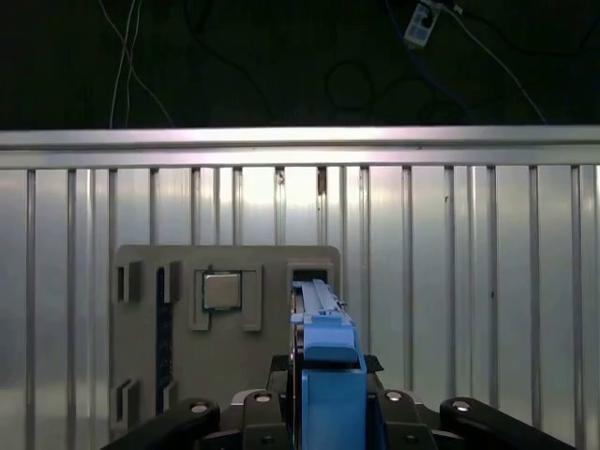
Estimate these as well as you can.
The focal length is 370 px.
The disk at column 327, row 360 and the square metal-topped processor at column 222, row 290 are 22.2 cm apart.
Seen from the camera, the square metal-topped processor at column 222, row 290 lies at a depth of 33.3 cm.
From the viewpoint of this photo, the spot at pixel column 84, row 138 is 35.4 cm away.
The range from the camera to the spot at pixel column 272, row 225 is 35.2 cm.
